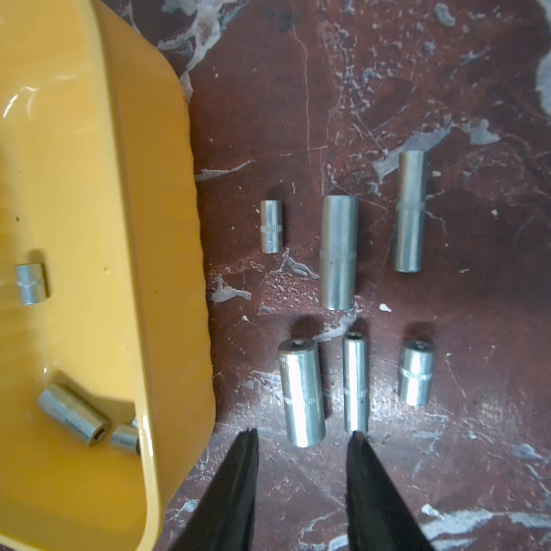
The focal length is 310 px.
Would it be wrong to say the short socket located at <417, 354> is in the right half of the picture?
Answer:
no
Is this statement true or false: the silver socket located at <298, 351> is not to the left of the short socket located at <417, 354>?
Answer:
false
